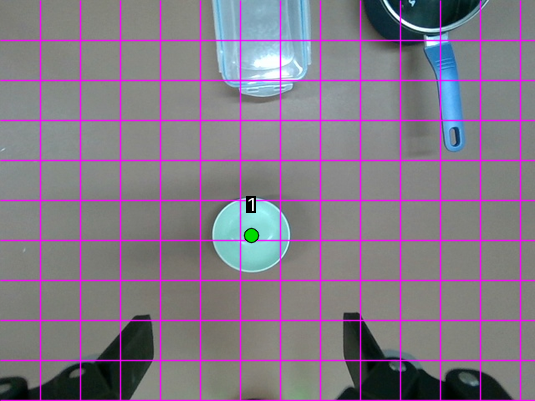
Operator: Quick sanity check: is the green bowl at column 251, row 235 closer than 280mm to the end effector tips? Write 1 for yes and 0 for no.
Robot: 0
